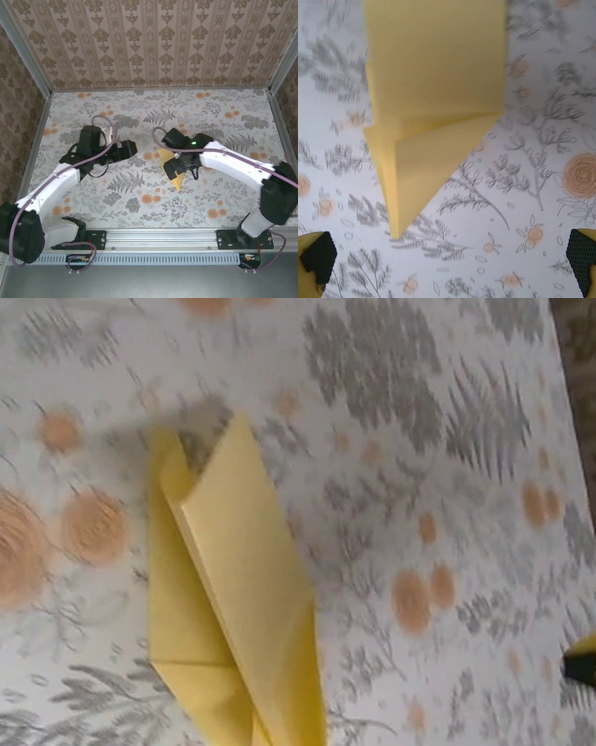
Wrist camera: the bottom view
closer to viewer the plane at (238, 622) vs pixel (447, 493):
plane at (238, 622)
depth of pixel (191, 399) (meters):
0.315
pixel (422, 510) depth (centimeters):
45.3
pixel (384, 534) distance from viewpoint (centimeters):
41.5
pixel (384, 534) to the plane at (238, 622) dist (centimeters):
16.3
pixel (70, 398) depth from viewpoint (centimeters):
26.5
